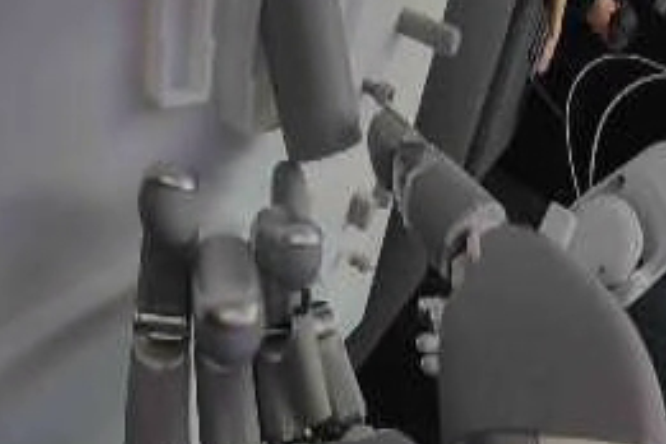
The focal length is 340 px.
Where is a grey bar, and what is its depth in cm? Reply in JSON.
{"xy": [312, 59], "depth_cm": 11.2}
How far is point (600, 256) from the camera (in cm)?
31.9
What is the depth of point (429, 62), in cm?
31.1
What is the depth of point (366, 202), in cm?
25.7
